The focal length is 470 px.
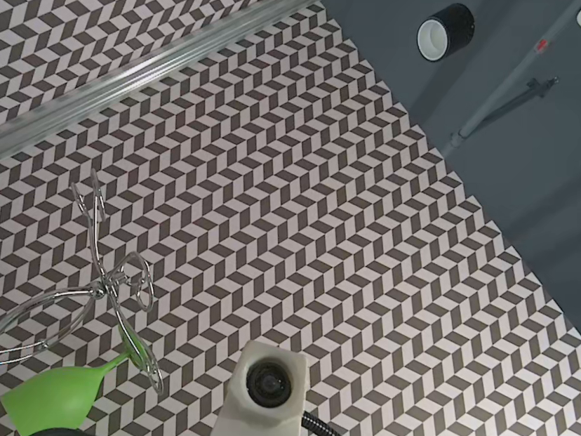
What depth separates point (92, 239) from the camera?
646 millimetres

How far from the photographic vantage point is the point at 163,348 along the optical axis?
0.650 meters

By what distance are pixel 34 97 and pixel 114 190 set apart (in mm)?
191

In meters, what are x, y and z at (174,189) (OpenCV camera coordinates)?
(-0.190, -0.041, 0.762)

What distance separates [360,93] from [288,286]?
37.6 cm

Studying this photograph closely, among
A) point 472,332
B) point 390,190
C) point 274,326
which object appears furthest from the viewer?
point 390,190

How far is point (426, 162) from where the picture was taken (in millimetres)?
885

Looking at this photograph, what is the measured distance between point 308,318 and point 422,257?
211 mm

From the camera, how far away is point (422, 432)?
68.9 centimetres

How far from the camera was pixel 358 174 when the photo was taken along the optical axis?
0.845m

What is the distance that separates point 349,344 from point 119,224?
0.390 metres

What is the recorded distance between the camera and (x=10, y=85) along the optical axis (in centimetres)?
66.7

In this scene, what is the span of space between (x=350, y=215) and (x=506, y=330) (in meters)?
0.278

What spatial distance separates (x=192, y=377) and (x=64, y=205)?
0.329 metres

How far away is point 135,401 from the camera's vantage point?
61.3 centimetres

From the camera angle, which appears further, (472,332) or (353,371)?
(472,332)

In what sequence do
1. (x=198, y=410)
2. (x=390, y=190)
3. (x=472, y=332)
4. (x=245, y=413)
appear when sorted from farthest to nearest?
(x=390, y=190)
(x=472, y=332)
(x=198, y=410)
(x=245, y=413)

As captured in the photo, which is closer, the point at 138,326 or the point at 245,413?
the point at 245,413

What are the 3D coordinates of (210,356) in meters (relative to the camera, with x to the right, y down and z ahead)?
(-0.115, 0.190, 0.661)

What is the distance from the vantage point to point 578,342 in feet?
2.640

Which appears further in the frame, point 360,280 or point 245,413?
point 360,280

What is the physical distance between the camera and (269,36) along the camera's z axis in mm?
931

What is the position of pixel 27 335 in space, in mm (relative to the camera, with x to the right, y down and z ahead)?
(-379, 162, 609)
